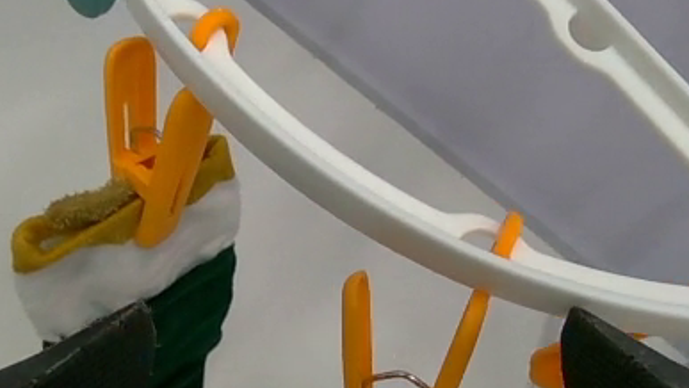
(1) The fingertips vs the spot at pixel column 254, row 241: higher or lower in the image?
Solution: lower
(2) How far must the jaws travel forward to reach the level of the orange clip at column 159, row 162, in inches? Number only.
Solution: 1.8
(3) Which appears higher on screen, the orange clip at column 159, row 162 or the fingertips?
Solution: the orange clip at column 159, row 162
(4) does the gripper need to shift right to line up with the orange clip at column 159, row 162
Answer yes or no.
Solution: no
